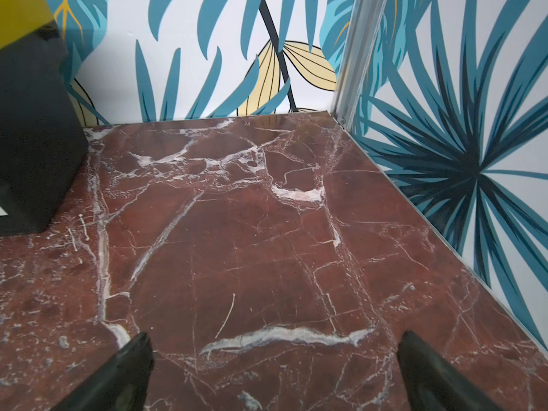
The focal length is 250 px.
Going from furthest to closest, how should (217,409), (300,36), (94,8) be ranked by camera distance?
1. (300,36)
2. (94,8)
3. (217,409)

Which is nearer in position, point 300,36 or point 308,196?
point 308,196

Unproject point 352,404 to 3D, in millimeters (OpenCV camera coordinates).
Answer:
(51, 121, 162)

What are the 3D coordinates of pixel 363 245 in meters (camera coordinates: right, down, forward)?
(0.091, 0.038, 0.252)

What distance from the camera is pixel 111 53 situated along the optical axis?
35.0 centimetres

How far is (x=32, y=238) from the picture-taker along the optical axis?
22.6cm

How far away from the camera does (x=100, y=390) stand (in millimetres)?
69

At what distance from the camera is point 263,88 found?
0.431 metres

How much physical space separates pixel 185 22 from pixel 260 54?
117 millimetres

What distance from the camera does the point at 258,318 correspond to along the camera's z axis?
0.639ft

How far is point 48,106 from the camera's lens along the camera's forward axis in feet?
0.791

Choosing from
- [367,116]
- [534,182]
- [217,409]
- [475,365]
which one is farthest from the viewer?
[367,116]

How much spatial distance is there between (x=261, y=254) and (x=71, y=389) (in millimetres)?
154

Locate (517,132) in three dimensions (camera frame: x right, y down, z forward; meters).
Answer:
(0.236, -0.066, 0.239)

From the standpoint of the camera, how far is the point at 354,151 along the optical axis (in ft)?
1.226

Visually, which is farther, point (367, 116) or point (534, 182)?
point (367, 116)

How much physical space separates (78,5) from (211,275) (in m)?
0.367

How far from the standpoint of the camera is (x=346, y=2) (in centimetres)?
38.8

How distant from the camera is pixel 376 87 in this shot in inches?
16.49

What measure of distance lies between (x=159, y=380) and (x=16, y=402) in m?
0.081

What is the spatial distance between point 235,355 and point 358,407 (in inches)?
3.40

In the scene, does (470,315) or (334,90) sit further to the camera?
(334,90)

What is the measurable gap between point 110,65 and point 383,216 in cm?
42.2
